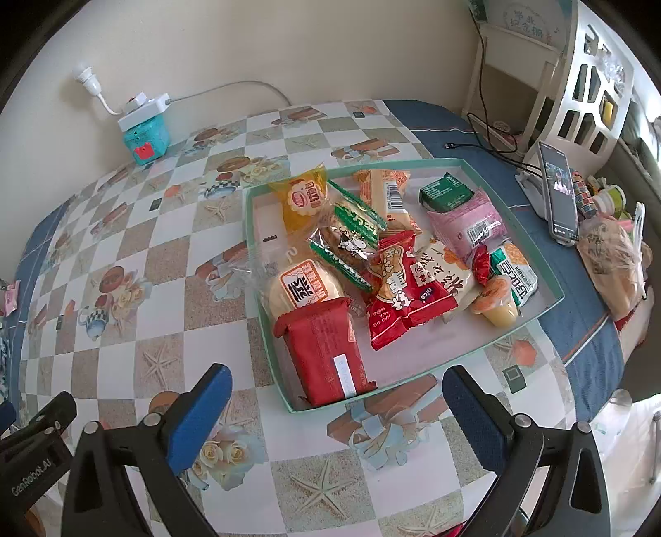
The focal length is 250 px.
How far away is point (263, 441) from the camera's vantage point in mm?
164

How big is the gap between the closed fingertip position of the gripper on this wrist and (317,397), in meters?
0.041

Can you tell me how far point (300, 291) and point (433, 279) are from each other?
9.6cm

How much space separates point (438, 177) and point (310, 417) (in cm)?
32.9

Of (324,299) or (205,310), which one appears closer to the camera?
(324,299)

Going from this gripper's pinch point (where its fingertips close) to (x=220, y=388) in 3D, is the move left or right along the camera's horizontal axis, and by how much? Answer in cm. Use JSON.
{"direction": "left", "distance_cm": 4.8}

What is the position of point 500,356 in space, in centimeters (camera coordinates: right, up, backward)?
(15.1, -5.9, -19.2)

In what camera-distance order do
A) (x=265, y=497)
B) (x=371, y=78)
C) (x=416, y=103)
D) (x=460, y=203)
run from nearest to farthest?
(x=265, y=497)
(x=460, y=203)
(x=371, y=78)
(x=416, y=103)

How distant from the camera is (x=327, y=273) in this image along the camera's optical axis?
18.0cm

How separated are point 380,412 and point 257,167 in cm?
33.8

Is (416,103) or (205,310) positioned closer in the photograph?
(205,310)

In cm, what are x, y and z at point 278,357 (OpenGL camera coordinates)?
(-4.5, -5.2, -19.5)

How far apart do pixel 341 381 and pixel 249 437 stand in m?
0.089

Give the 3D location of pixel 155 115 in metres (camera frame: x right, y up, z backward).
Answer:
(-0.335, 0.328, -0.296)

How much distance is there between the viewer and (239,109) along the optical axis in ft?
1.339

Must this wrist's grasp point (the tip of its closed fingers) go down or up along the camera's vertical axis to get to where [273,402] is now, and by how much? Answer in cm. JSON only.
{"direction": "down", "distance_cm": 5.0}

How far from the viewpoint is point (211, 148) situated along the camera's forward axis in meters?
0.364

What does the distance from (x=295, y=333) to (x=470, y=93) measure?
2.252ft

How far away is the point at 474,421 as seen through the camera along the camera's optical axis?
0.236ft

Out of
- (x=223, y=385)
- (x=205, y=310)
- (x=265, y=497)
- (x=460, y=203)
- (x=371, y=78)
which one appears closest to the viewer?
(x=223, y=385)

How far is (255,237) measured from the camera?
0.797ft

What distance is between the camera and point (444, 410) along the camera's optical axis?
0.171 meters

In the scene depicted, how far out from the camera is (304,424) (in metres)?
0.172

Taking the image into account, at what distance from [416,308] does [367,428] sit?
97 mm

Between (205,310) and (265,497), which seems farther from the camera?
(205,310)

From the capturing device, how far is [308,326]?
150 mm

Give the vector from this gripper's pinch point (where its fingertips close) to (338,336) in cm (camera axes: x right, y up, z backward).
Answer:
(0.1, 0.9, -2.8)
